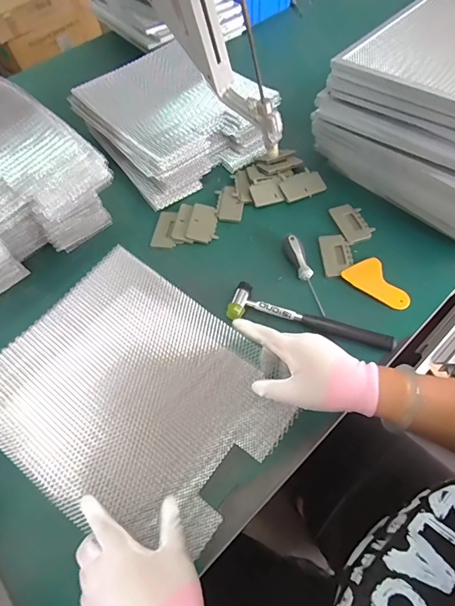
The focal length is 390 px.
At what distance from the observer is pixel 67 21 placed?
6.831ft

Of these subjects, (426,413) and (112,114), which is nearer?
(426,413)

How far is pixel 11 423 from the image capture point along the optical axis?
449 mm

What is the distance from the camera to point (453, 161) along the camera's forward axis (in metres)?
0.536

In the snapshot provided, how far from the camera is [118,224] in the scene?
2.423ft

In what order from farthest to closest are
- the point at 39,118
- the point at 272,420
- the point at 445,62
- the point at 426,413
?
the point at 445,62
the point at 39,118
the point at 272,420
the point at 426,413

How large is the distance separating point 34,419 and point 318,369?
0.330 m

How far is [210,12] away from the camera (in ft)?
0.969

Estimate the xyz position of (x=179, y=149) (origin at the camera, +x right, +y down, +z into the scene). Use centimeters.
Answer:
(-8.3, -26.7, 68.5)

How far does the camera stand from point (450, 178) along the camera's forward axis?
1.814 ft

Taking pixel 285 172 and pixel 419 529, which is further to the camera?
pixel 285 172

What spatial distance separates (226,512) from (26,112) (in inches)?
23.40

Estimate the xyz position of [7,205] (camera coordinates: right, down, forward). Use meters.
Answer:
(-0.288, -0.127, 0.517)

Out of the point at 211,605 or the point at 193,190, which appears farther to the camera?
the point at 193,190

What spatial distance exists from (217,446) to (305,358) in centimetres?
14.8

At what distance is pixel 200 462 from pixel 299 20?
130.6 centimetres

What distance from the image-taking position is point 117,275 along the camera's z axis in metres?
0.542

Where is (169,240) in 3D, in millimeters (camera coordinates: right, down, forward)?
(-103, -110, 698)

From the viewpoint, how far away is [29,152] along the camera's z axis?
0.515 meters

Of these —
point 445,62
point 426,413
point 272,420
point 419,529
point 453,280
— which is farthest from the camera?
point 445,62

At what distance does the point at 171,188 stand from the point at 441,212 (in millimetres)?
458

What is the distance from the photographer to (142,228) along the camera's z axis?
73.1 centimetres

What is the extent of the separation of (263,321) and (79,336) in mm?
263
